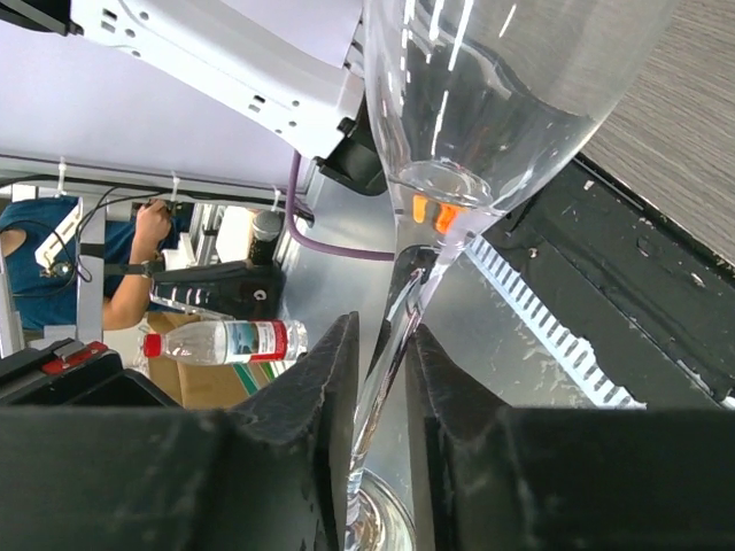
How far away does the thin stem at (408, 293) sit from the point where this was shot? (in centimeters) approx. 12.3 centimeters
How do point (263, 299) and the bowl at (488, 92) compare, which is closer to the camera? the bowl at (488, 92)
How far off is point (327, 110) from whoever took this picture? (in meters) approx. 0.376 meters
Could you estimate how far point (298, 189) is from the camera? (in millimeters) approx. 804 millimeters
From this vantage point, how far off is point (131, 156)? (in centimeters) approx. 67.1 centimeters
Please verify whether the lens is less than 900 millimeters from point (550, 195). yes
